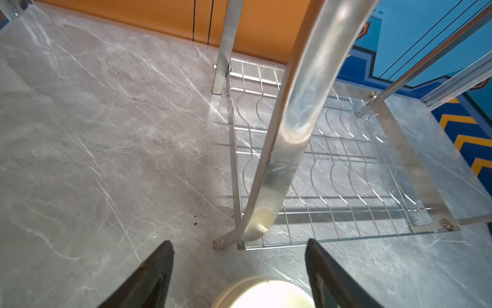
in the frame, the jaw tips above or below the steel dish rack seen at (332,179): below
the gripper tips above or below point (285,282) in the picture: above
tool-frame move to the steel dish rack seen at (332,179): right 177 mm / down 107 mm / forward 212 mm
